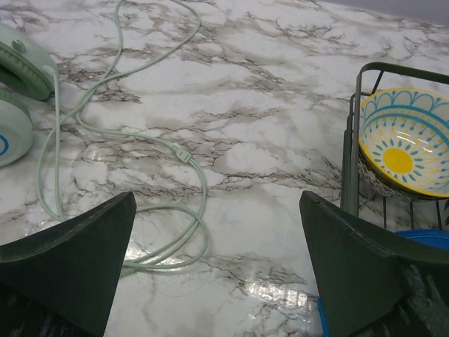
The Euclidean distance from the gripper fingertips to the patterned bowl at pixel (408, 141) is 0.270 metres.
